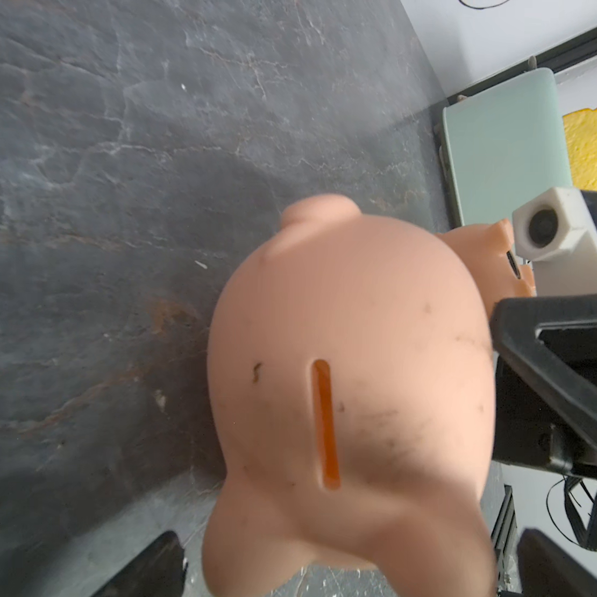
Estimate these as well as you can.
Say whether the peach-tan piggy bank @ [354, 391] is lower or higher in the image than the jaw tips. Higher.
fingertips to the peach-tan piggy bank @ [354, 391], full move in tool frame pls 0.1 centimetres to the right, 3.5 centimetres up, 1.0 centimetres forward.
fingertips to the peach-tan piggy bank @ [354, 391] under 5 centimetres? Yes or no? Yes.
